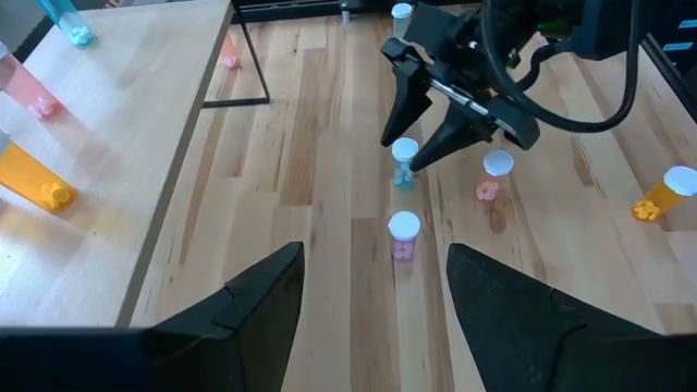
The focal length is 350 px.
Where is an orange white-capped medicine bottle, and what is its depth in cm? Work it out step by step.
Location: (676, 188)
Endpoints: (657, 185), (677, 205)
Size in the image = sqrt((677 - 657)^2 + (205 - 185)^2) = 28 px
True size: about 2.5 cm
Distance from the camera = focal length * true size / size in the image = 350 * 2.5 / 28 = 31.2 cm
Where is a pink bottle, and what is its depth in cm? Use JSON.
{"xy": [20, 85], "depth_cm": 27.4}
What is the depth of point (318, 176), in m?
0.418
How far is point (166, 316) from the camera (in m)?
0.347
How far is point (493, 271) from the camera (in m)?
0.084
